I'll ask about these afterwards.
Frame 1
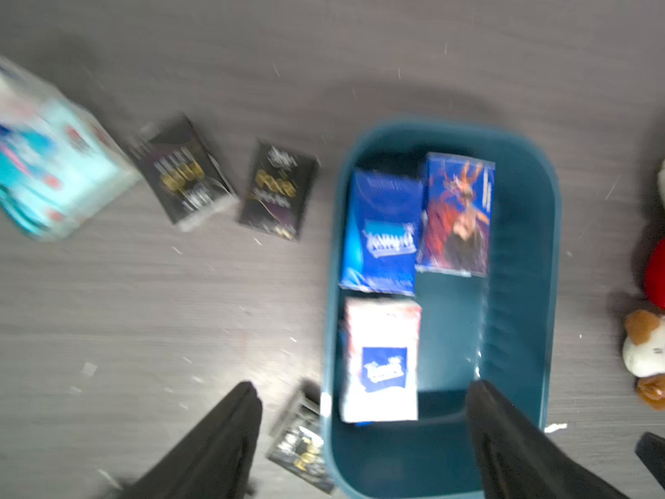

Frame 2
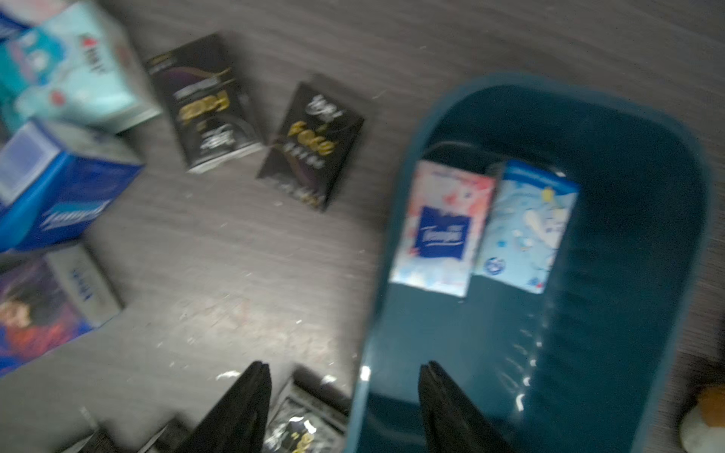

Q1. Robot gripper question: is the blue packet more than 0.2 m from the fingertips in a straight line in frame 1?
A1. No

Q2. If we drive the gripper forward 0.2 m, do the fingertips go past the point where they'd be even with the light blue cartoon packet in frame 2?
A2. Yes

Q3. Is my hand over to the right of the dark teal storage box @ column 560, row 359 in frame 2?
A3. No

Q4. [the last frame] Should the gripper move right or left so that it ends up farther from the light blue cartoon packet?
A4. left

